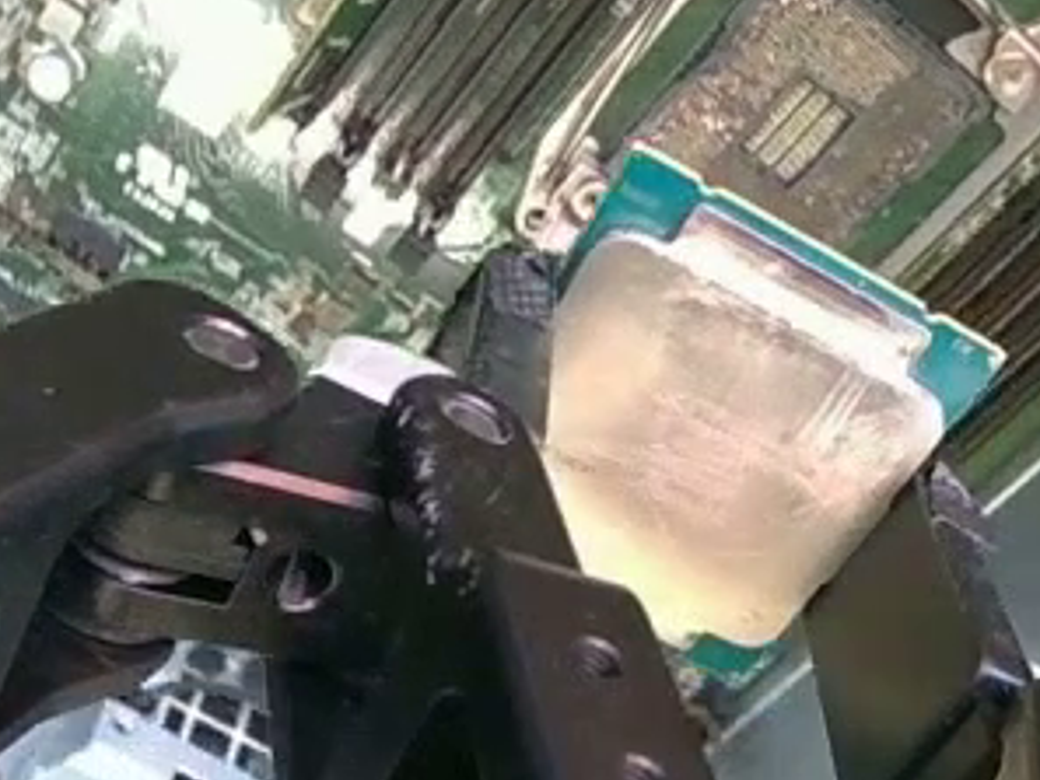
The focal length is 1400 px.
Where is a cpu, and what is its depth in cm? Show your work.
Pixel: (737, 424)
Endpoints: (552, 331), (873, 523)
Span in the image = √((873 - 552)² + (523 - 331)²) = 374 px
Physical span ≈ 4.1 cm
Depth = focal length × physical span / span in the image = 1400 × 4.1 / 374 = 15.3 cm
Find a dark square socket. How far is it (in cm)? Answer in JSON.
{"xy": [817, 82], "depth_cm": 26.3}
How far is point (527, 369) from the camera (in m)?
0.13
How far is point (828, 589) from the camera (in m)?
0.15
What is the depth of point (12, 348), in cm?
9.1
